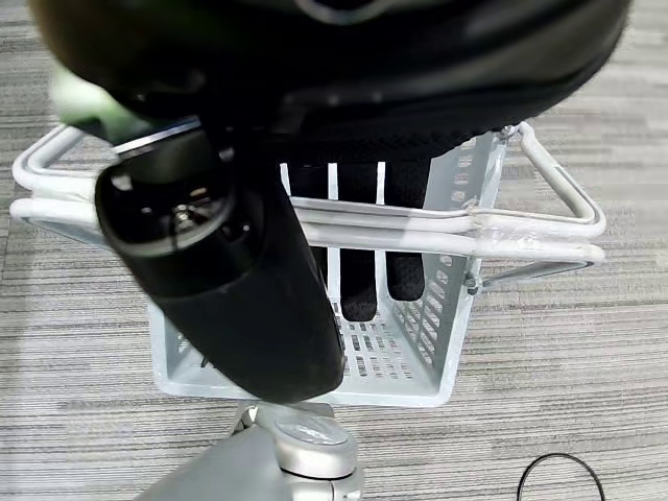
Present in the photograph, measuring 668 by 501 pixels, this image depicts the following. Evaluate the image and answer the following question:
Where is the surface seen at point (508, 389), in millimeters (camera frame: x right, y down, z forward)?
(326, 239, 587)

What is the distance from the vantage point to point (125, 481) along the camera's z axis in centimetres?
54.4

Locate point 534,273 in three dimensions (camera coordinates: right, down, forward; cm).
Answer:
(12.5, 0.8, 19.6)

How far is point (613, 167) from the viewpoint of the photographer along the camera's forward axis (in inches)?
26.30

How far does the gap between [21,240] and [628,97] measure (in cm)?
132.0

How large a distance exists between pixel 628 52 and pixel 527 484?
3.174ft

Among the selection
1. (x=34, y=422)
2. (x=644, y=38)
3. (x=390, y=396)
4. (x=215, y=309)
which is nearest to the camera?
(x=215, y=309)

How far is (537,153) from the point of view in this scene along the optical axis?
0.736 feet

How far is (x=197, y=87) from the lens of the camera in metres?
0.047

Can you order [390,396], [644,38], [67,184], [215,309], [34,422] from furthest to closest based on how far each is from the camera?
[644,38] → [34,422] → [390,396] → [67,184] → [215,309]

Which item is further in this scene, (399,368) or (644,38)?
(644,38)

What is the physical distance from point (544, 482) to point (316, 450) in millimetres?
540

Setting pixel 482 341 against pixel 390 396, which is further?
pixel 482 341

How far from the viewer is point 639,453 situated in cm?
57.4

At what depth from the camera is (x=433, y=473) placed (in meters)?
0.558

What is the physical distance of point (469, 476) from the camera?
0.559 meters

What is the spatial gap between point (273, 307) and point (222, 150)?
0.110 feet

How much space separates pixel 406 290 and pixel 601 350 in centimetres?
67.6

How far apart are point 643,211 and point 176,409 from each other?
3.277 ft

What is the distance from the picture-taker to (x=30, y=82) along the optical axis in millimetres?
678

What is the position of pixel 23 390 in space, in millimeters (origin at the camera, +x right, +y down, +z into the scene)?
(-562, 236, 566)

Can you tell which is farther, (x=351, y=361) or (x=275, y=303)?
(x=351, y=361)

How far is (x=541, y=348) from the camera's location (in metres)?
0.602
